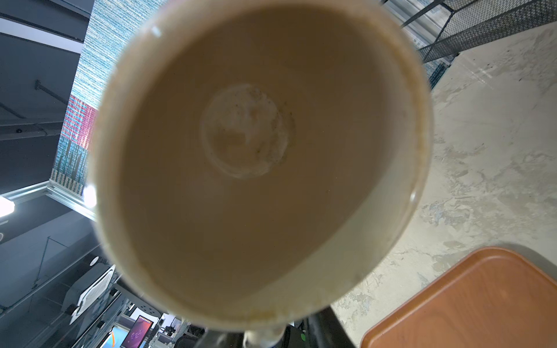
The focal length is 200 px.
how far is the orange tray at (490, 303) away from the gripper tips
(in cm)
29.9 cm
